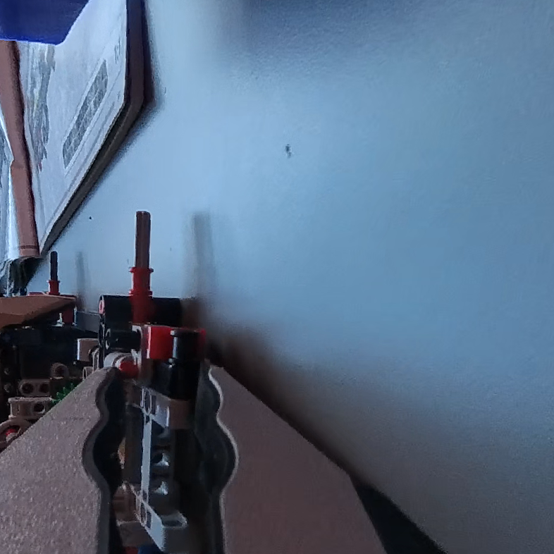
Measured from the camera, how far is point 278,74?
0.413 ft

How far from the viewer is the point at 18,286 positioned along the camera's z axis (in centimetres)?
52.9

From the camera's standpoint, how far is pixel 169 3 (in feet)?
0.580

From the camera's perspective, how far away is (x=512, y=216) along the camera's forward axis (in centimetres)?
7.8
